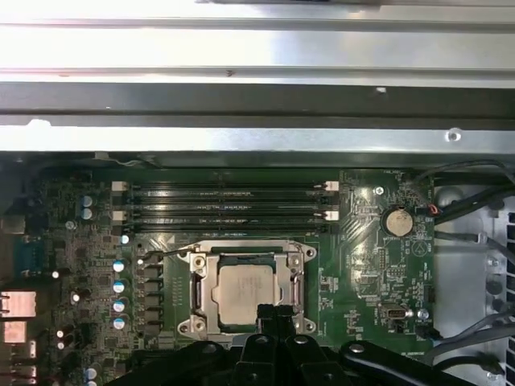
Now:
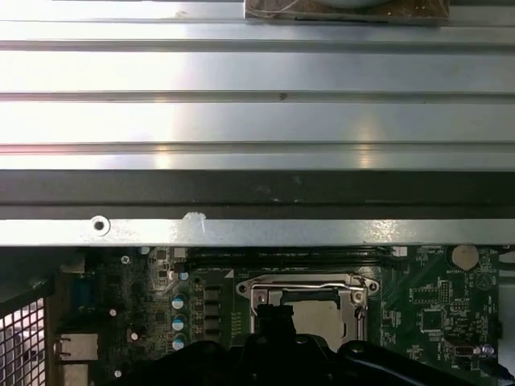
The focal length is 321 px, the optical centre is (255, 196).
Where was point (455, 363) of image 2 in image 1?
[392, 327]
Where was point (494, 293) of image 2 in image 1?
[429, 260]
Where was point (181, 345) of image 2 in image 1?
[122, 307]
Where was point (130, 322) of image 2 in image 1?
[75, 286]
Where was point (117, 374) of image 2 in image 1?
[59, 334]
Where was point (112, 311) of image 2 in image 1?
[54, 273]
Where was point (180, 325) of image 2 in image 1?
[121, 287]
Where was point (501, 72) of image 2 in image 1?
[440, 49]
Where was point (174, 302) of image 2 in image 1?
[115, 265]
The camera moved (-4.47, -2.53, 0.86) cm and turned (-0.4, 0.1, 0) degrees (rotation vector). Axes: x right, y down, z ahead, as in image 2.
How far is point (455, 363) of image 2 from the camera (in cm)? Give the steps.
In image 1: (392, 327)
Lens distortion: small
Corrected for the turn = (392, 327) rotated by (0.4, -0.1, 0) degrees = (391, 324)
Parallax in x = 391 − 455 = -64 px
Pixels from centre = 391 − 255 = 136 px
Depth = (focal length × move right − pixels from centre × move ahead) ÷ parallax = (321 × (-4.47) − 136 × 0.86) ÷ (-64) = (-1434.87 − 116.96) ÷ (-64) = -1551.83 ÷ (-64) = 24.2 cm
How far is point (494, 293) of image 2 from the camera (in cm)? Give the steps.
In image 1: (429, 260)
Lens distortion: small
Corrected for the turn = (429, 260) rotated by (0.4, -0.1, 0) degrees = (428, 258)
Parallax in x = 428 − 494 = -66 px
Pixels from centre = 428 − 255 = 173 px
Depth = (focal length × move right − pixels from centre × move ahead) ÷ parallax = (321 × (-4.47) − 173 × 0.86) ÷ (-66) = (-1434.87 − 148.78) ÷ (-66) = -1583.65 ÷ (-66) = 24.0 cm
